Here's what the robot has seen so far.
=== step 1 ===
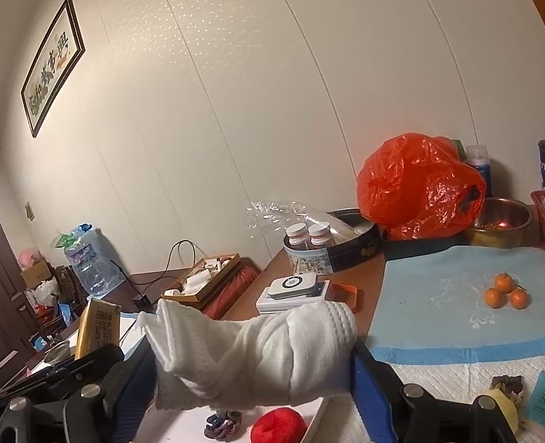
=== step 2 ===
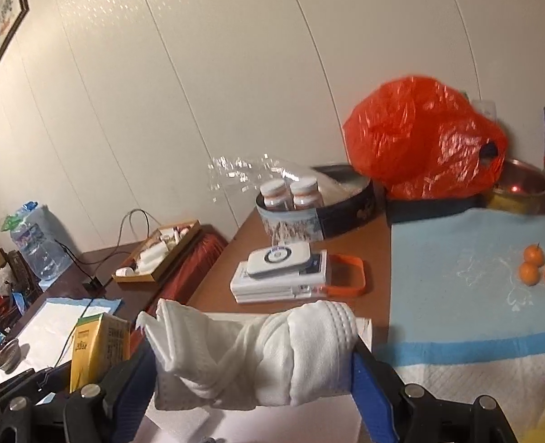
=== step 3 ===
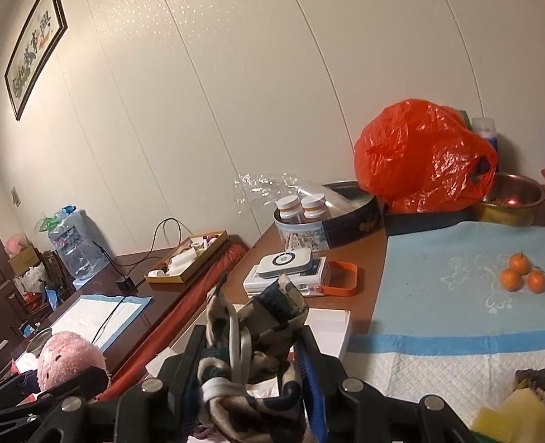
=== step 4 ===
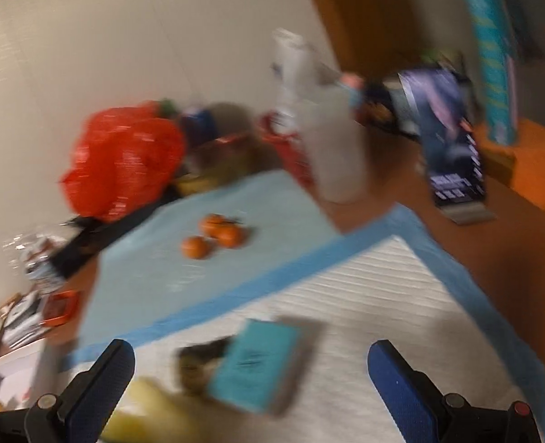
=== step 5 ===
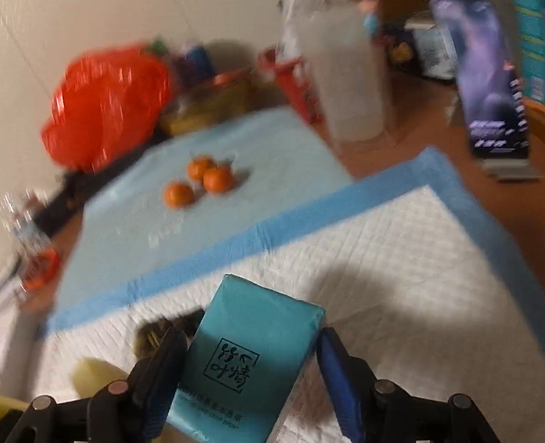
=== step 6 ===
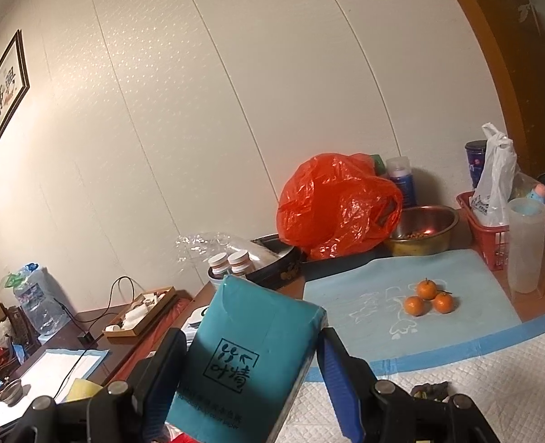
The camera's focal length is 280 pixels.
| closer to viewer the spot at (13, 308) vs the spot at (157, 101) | spot at (157, 101) |
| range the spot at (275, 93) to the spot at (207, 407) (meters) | 0.793 |
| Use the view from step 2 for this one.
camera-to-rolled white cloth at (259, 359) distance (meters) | 0.101 |
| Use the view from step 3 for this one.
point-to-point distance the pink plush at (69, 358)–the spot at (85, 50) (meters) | 1.379 |
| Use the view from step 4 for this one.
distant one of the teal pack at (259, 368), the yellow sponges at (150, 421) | teal pack |
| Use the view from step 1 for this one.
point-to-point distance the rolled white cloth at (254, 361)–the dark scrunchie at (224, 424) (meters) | 0.307 |
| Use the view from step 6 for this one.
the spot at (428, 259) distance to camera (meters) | 0.498 |
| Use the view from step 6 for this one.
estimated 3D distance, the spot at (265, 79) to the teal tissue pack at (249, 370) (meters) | 0.797 |
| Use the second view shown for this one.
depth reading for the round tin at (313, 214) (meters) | 0.496 |
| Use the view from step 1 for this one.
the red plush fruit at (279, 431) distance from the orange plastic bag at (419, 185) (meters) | 0.514 |
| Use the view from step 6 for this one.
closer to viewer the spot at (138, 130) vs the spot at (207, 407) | spot at (207, 407) |
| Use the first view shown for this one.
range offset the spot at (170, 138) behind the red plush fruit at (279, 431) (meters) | 0.788 |
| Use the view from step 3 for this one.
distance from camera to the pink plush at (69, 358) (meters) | 0.128 |
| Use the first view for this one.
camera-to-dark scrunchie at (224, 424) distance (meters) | 0.301 |
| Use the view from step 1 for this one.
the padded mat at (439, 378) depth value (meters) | 0.278 |
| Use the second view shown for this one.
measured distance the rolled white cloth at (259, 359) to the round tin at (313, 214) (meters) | 0.408 |
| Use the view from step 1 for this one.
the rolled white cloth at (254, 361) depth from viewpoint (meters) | 0.094 |
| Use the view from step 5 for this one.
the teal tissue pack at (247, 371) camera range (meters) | 0.091 |
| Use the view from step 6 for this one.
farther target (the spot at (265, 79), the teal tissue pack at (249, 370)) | spot at (265, 79) |
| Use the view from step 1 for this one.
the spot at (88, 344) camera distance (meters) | 0.149 |
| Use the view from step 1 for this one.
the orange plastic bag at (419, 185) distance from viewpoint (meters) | 0.526 |
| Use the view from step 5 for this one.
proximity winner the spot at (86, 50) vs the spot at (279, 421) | spot at (279, 421) |
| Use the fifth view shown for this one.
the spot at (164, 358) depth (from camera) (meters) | 0.080 |
